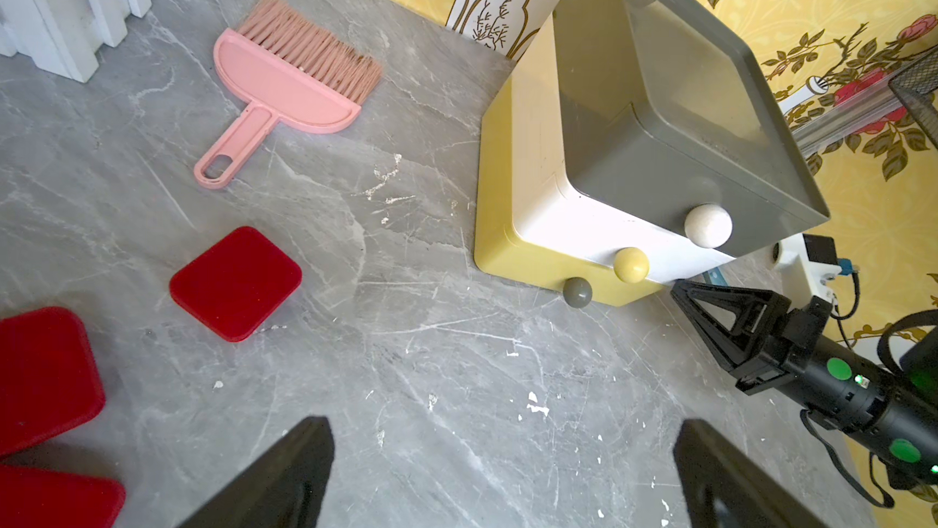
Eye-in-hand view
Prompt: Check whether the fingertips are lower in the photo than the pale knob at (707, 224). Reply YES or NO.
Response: YES

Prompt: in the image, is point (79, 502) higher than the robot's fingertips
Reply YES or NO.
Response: NO

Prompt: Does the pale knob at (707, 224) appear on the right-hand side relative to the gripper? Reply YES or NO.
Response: YES

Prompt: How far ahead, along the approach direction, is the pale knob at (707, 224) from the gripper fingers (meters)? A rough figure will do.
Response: 0.16

